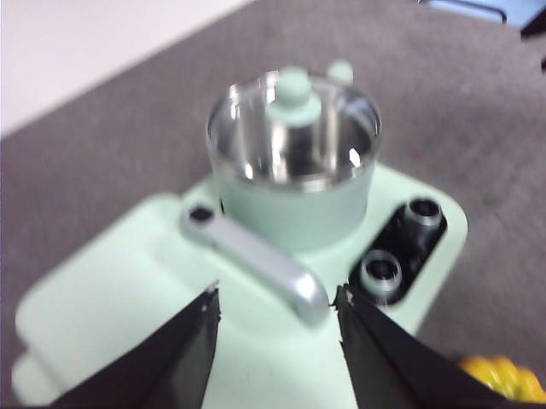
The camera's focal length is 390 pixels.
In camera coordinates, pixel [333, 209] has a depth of 32.3 centimetres.
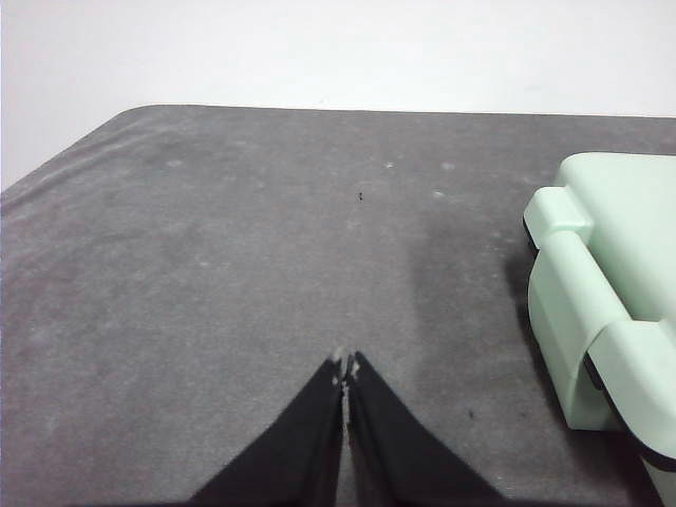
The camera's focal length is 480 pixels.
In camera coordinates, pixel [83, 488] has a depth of 21.7 centimetres.
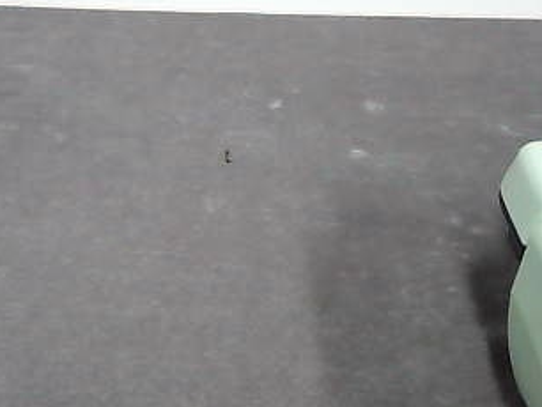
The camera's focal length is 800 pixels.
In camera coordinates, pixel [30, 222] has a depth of 39.1 centimetres.
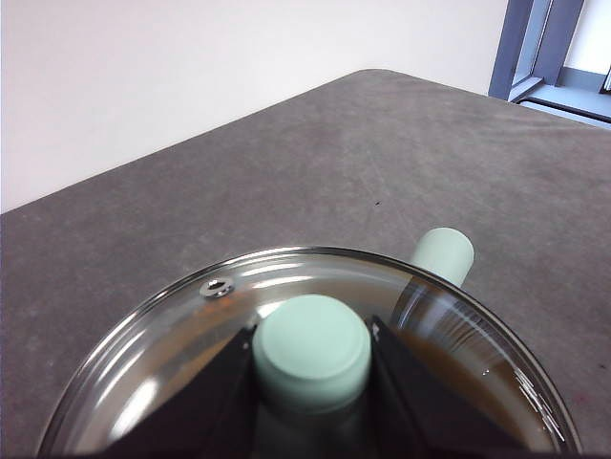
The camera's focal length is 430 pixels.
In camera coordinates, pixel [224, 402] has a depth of 8.0 centimetres.
